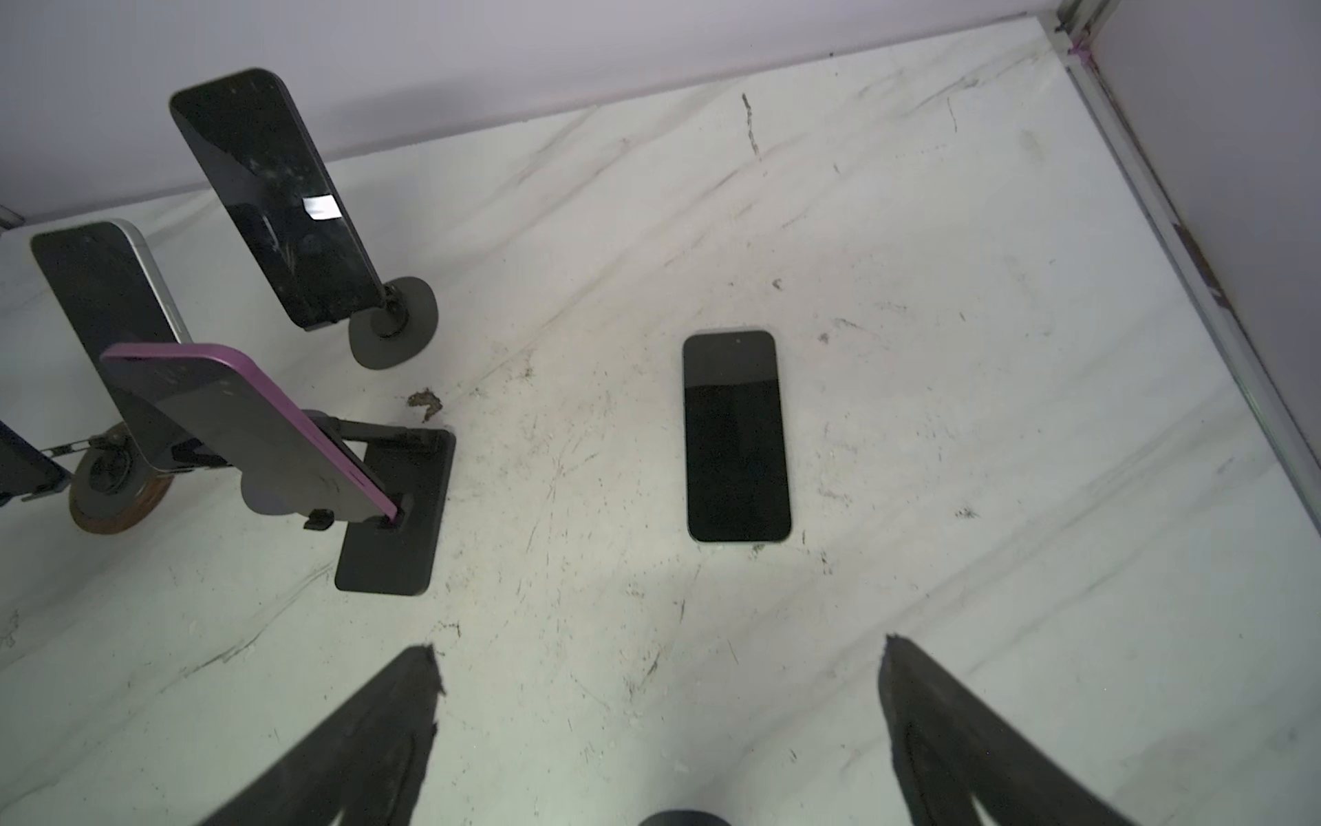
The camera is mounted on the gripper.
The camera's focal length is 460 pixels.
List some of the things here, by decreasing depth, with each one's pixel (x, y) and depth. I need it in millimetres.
- black phone stand: [387, 336], 405 mm
- brown round phone stand: [111, 491], 383 mm
- black phone stand: [413, 466], 359 mm
- black smartphone: [737, 481], 322 mm
- black smartphone: [245, 130], 294 mm
- black smartphone: [218, 392], 216 mm

